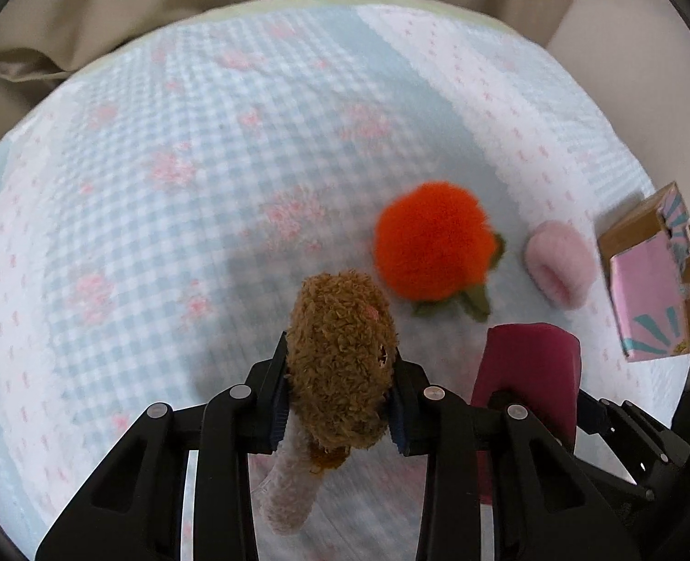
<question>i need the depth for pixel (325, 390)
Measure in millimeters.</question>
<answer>Roughly 85 millimeters.</answer>
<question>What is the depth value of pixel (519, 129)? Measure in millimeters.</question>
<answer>Roughly 219 millimeters from the viewpoint.</answer>
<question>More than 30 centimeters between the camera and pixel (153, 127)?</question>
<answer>No.</answer>
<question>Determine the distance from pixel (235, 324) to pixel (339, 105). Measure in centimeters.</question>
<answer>About 17.2 centimeters.</answer>
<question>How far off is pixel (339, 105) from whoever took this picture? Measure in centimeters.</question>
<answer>The camera is 18.7 centimeters from pixel (339, 105).</answer>
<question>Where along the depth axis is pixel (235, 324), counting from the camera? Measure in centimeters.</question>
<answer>About 14.3 centimeters from the camera.</answer>
